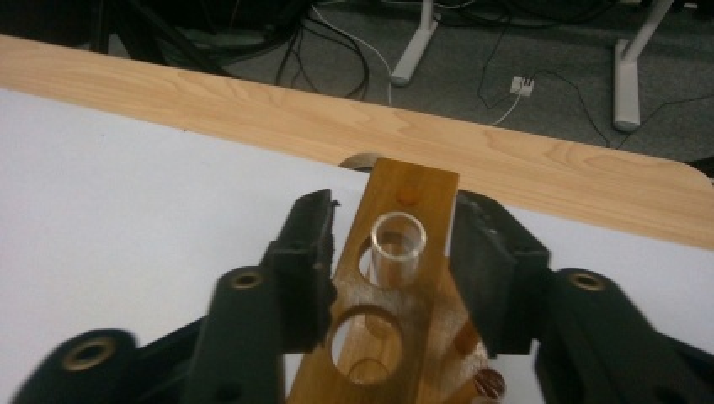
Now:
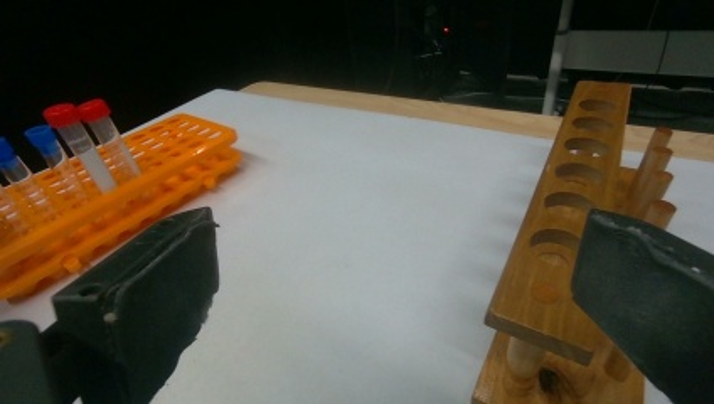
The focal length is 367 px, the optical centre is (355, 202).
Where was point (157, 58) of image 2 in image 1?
out of view
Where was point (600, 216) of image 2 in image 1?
on the gripper
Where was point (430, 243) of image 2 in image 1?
out of view
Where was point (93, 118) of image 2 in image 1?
out of view
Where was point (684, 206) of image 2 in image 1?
hidden
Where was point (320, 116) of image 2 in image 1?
[42, 130]
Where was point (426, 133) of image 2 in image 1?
[202, 168]
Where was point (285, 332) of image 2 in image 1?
out of view
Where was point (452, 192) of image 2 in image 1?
hidden
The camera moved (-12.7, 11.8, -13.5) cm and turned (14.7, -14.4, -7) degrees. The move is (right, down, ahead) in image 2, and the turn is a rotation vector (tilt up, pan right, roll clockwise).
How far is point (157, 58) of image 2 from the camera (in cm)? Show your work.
Same point in image 1: out of view, so can't triangulate
Depth by eye ≈ 105.9 cm
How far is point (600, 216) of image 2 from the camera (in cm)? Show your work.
Same point in image 1: it moves with the camera, so can't triangulate
Depth by eye ≈ 7.9 cm
